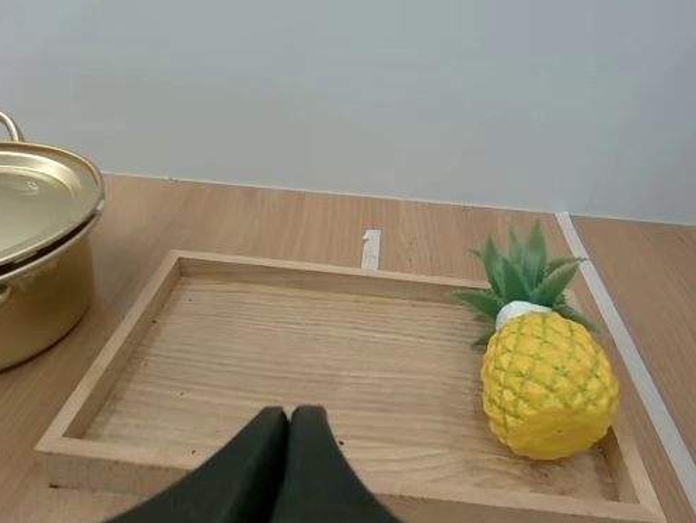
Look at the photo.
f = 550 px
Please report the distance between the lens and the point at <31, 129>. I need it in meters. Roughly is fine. 0.48
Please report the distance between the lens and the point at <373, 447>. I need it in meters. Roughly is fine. 0.25
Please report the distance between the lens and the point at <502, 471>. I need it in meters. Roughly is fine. 0.24
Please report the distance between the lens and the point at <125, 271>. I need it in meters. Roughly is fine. 0.37
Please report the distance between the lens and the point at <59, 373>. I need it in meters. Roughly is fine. 0.29
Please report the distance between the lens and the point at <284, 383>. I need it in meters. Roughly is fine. 0.28
